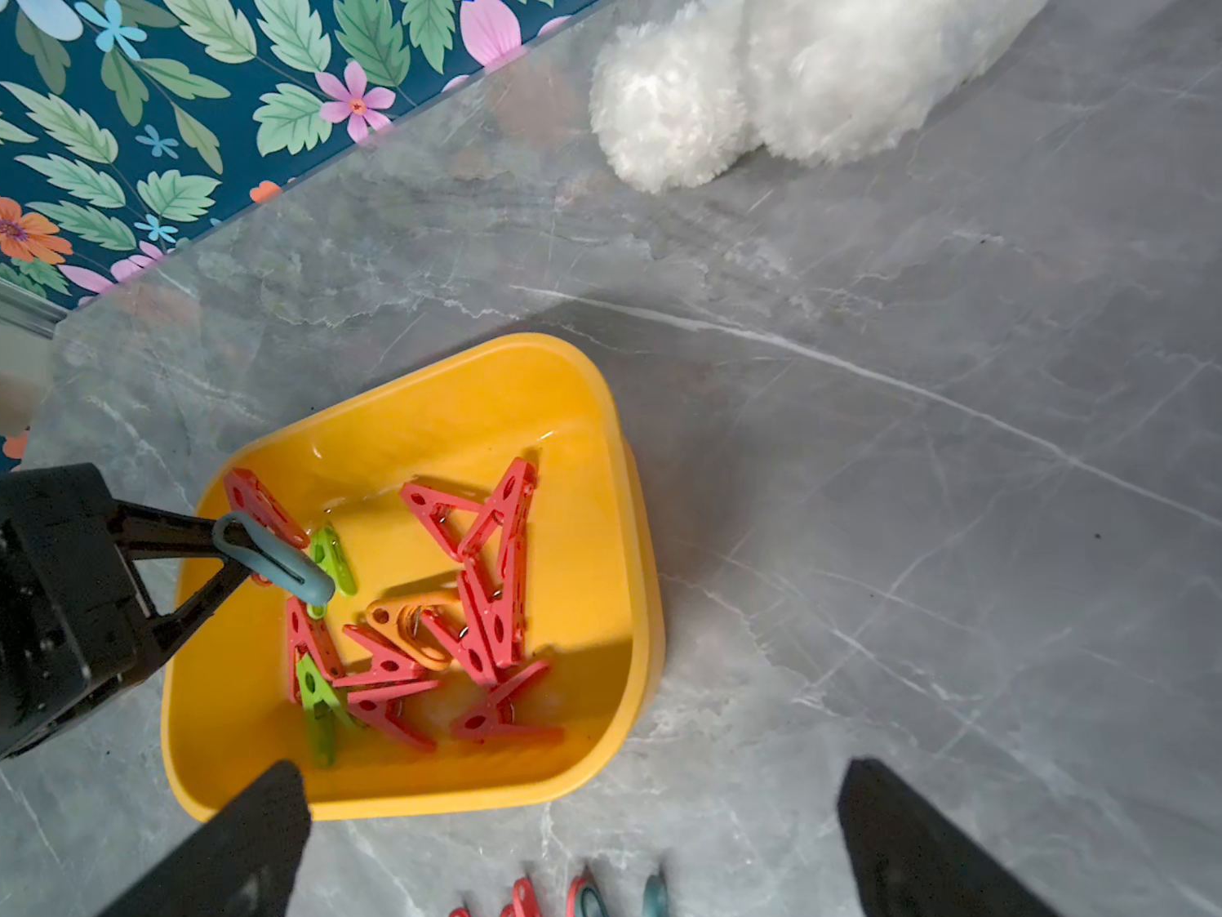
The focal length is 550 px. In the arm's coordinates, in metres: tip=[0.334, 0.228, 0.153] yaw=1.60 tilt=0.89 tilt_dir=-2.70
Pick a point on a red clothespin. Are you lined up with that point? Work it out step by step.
Red clothespin: at (484, 723)
Going straight down, the gripper lands at: (723, 730)
Gap right in the picture ≈ -0.103 m
Gap up in the picture ≈ -0.001 m
Picture right, in the arm's axes = (cos(yaw), sin(yaw)) = (cos(1.60), sin(1.60)) = (-0.029, 1.000)
Picture up, in the arm's axes = (-sin(yaw), cos(yaw)) = (-1.000, -0.029)
Move = gap right × picture right + gap up × picture up = -0.103 × (-0.029, 1.000) + (-0.001) × (-1.000, -0.029) = (0.004, -0.103) m
New position = tip + move = (0.334, 0.228) + (0.004, -0.103) = (0.338, 0.125) m
Length of the move = √(0.004² + (-0.103)²) = 0.103 m
Lined up (within 0.02 m)? 0.103 ≥ 0.02, so no
